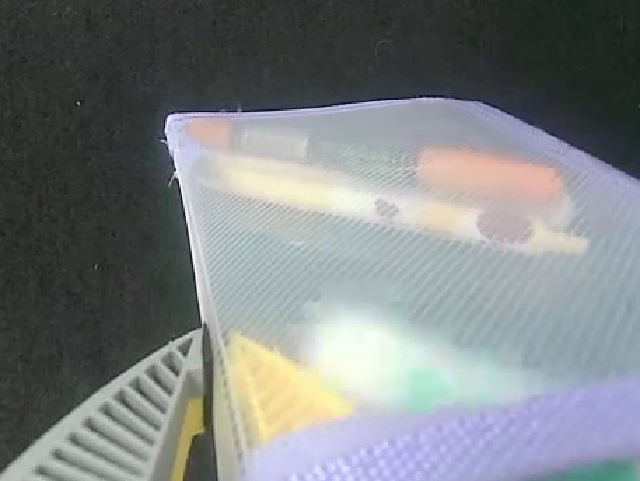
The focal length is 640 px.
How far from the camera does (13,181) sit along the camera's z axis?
25.5 centimetres

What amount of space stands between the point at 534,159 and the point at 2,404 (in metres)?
0.240

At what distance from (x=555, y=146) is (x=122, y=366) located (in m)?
0.207

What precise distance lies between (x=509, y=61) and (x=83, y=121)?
180 millimetres

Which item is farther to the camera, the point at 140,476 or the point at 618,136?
the point at 618,136

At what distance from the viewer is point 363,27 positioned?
0.268 metres

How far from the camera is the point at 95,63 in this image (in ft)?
0.839

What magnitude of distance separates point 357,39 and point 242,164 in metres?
0.076

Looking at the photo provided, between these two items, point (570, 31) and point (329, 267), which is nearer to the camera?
point (329, 267)

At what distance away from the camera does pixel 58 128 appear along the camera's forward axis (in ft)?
0.839

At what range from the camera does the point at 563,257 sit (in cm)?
22.2

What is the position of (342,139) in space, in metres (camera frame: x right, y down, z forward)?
(0.009, -0.041, 0.259)

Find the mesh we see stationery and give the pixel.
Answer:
[411,194]

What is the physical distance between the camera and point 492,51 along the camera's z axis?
27.7cm

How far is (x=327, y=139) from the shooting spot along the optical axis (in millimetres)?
258

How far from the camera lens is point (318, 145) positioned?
255mm

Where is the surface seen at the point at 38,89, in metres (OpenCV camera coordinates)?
(-0.114, -0.061, 0.254)

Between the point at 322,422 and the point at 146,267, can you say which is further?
the point at 146,267
